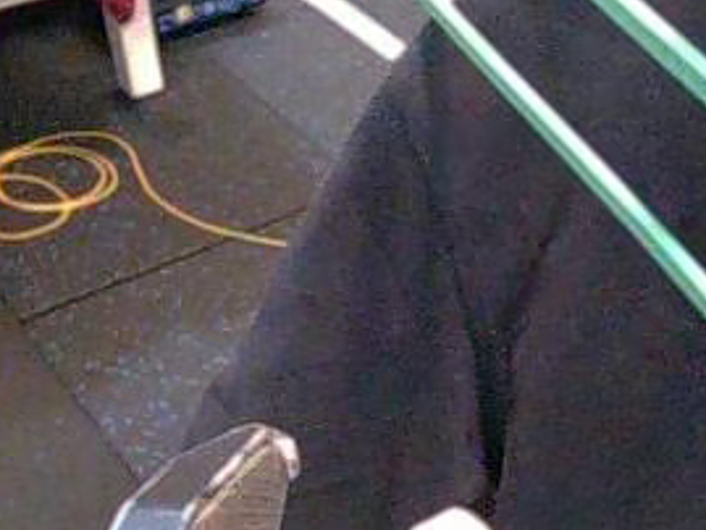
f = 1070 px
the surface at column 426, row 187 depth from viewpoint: 32.3 centimeters
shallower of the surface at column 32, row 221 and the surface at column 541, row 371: The surface at column 541, row 371
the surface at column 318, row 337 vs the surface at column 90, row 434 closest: The surface at column 318, row 337
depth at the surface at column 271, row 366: 35.6 centimeters
